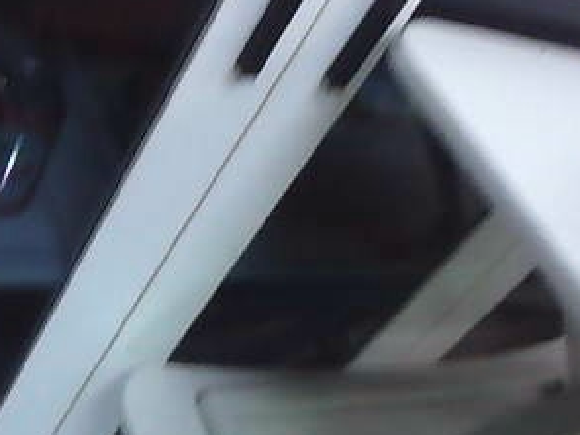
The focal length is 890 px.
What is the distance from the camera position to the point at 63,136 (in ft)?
1.92

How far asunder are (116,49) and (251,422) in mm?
366

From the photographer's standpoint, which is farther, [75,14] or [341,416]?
[341,416]

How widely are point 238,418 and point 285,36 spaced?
13.78 inches

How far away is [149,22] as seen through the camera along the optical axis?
532 mm

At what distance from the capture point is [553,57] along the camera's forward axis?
2.041 feet

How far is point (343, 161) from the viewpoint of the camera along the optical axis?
680mm

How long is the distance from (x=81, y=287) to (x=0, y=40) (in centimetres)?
24.4

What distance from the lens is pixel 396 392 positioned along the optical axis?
86.9cm

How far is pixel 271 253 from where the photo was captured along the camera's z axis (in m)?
0.75

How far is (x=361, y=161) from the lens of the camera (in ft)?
2.25

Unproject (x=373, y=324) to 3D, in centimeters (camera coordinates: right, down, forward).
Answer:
(8.2, 10.6, 89.4)

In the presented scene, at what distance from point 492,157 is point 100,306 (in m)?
0.38

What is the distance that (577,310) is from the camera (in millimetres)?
429

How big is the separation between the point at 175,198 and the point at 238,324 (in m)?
0.20

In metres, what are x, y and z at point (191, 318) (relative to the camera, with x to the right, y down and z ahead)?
(-0.087, 0.089, 0.783)

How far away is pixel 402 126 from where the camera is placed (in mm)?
668

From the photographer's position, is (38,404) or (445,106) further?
(38,404)

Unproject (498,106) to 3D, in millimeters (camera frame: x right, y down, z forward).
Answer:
(120, -64, 527)

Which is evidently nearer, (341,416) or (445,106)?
(445,106)

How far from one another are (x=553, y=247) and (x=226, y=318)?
1.345ft
